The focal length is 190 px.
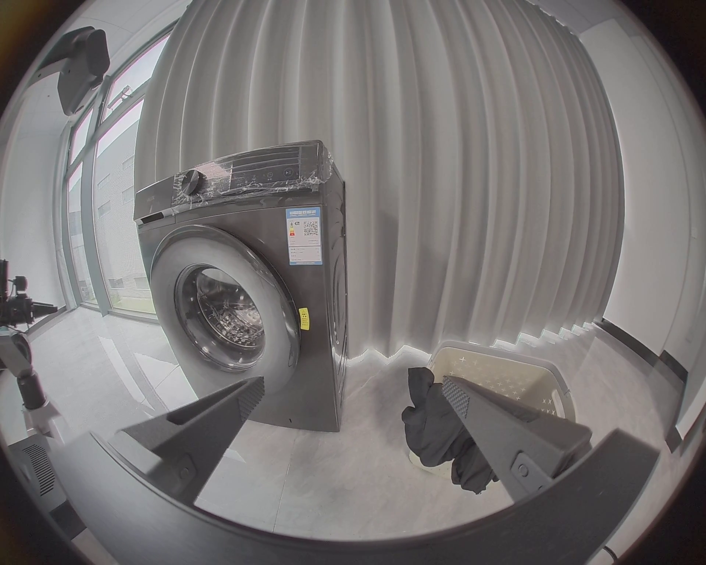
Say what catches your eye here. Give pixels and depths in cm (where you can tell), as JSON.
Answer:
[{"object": "pleated white curtain", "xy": [478, 184], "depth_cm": 69.0}, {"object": "wall", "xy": [648, 221]}, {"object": "clothes", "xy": [434, 427], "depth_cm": 29.4}]

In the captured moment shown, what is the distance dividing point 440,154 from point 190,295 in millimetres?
1019

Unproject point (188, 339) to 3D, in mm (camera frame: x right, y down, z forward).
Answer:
(-481, 167, 437)

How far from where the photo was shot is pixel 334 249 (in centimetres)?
45.8

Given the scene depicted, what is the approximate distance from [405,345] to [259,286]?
2.907ft

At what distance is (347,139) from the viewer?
62.9cm

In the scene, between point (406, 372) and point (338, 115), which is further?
point (406, 372)

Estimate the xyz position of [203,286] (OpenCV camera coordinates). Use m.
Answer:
(-0.435, 0.013, 0.470)

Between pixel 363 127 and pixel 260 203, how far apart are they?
58.9 centimetres

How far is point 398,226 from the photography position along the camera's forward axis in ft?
2.385

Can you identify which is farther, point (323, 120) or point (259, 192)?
point (323, 120)

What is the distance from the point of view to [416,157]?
690 mm

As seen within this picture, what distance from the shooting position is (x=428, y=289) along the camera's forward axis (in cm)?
86.6

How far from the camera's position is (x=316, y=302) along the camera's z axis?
0.393 m

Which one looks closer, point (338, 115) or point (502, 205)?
point (338, 115)

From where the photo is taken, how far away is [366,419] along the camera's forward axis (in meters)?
0.619

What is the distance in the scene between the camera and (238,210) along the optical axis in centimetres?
33.4

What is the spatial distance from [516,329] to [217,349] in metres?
1.440
